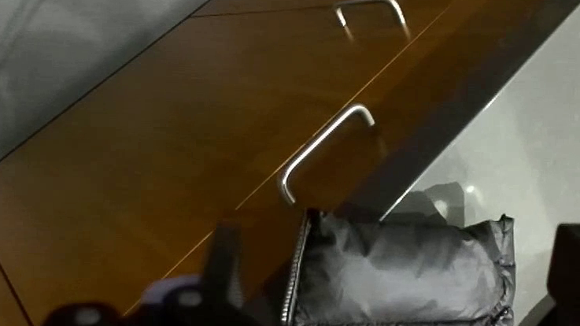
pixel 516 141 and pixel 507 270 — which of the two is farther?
pixel 516 141

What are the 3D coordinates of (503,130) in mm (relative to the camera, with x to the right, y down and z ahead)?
(150, -23, 407)

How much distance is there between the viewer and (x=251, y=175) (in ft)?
1.713

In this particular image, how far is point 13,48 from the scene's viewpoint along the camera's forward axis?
3.641 ft

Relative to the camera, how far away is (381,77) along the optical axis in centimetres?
54.6

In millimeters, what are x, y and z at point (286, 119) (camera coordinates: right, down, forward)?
(-3, -43, 577)

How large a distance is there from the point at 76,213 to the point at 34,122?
22.13 inches

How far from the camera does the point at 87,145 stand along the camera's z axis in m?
0.861

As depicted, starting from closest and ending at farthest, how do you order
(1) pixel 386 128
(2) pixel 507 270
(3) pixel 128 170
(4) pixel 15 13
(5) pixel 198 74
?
(2) pixel 507 270 → (1) pixel 386 128 → (3) pixel 128 170 → (5) pixel 198 74 → (4) pixel 15 13

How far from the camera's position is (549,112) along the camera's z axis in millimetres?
437

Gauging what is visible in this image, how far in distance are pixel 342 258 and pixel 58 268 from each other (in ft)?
1.251

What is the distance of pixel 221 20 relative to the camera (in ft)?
3.410

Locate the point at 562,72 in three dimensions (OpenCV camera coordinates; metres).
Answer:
(0.205, -0.068, 0.436)

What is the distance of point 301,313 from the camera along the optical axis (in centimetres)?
31.6

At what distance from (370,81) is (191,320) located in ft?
1.534

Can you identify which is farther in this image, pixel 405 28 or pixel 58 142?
pixel 58 142

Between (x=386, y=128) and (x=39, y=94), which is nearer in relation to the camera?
(x=386, y=128)

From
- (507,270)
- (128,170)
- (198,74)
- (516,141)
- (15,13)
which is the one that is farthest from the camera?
(15,13)

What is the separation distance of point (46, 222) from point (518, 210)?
53.6 cm

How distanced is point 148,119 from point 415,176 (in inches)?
20.57

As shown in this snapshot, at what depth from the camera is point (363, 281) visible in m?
0.307

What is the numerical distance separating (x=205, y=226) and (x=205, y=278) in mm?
370

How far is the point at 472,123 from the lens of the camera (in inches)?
15.21
